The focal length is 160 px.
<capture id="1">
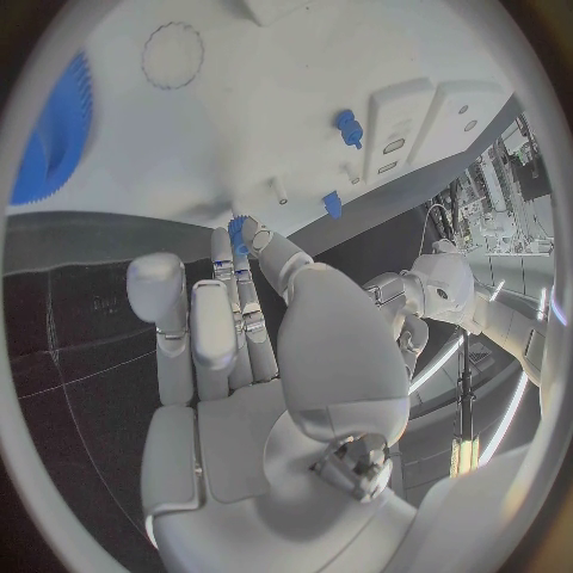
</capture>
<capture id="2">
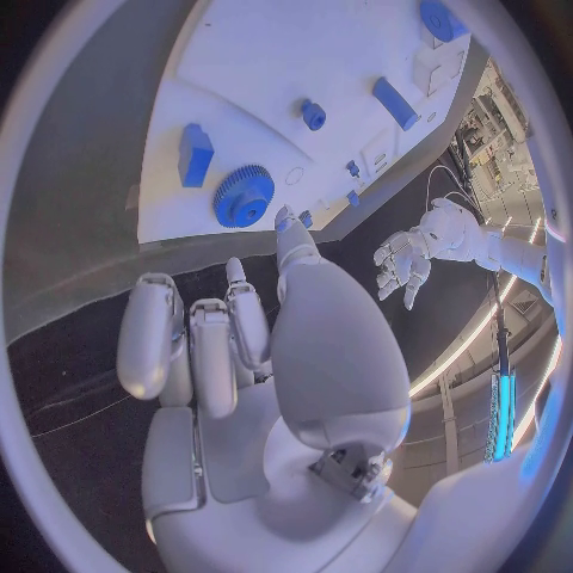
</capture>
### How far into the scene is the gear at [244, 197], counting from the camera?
12.4 cm

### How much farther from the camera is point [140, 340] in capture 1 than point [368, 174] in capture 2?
18.4 cm

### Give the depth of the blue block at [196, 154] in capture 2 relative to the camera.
6.3 cm

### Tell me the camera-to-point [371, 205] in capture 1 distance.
29.5 cm

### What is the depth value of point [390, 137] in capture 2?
16.9 cm

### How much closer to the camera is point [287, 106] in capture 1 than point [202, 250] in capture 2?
12.5 cm

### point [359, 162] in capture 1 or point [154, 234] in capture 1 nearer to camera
point [154, 234] in capture 1

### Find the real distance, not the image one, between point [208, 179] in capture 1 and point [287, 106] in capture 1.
6.3 cm

